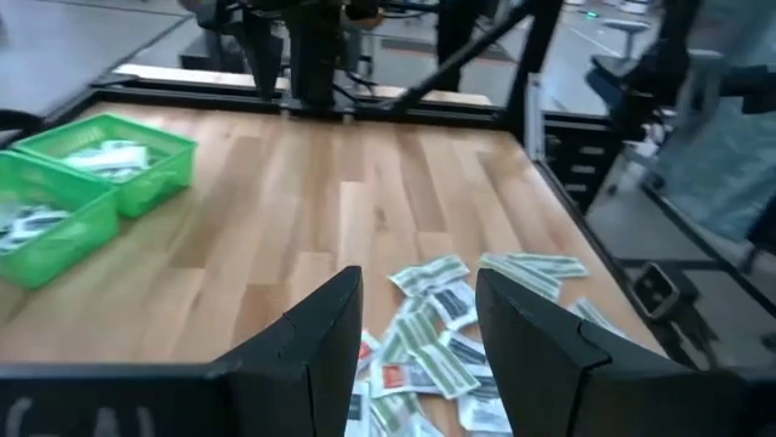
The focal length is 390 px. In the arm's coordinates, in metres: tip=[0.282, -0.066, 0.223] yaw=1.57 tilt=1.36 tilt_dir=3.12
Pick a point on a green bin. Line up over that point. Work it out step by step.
Green bin: at (158, 182)
Spot straight below the gripper: below the picture
Offset right in the picture: about -0.258 m
Offset up in the picture: about 0.314 m
Picture right, in the arm's axes = (cos(yaw), sin(yaw)) = (cos(1.57), sin(1.57)) = (0.001, 1.000)
Picture up, in the arm's axes = (-sin(yaw), cos(yaw)) = (-1.000, 0.001)
Move = offset right * picture right + offset up * picture up = -0.258 * (0.001, 1.000) + 0.314 * (-1.000, 0.001) = (-0.314, -0.258) m
Target = tip + move = (0.282, -0.066) + (-0.314, -0.258) = (-0.032, -0.324) m
Distance to move = sqrt((-0.314)^2 + (-0.258)^2) = 0.406 m
Lined up before moving (within 0.02 m)? 0.406 >= 0.02, so no
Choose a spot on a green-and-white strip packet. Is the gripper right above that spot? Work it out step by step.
Green-and-white strip packet: at (429, 274)
Spot straight below the gripper: below the picture
Offset right in the picture: about 0.055 m
Offset up in the picture: about 0.242 m
Picture right, in the arm's axes = (cos(yaw), sin(yaw)) = (cos(1.57), sin(1.57)) = (0.001, 1.000)
Picture up, in the arm's axes = (-sin(yaw), cos(yaw)) = (-1.000, 0.001)
Move = offset right * picture right + offset up * picture up = 0.055 * (0.001, 1.000) + 0.242 * (-1.000, 0.001) = (-0.242, 0.055) m
Target = tip + move = (0.282, -0.066) + (-0.242, 0.055) = (0.040, -0.011) m
Distance to move = sqrt((-0.242)^2 + 0.055^2) = 0.248 m
Lined up (within 0.02 m)? 0.248 >= 0.02, so no
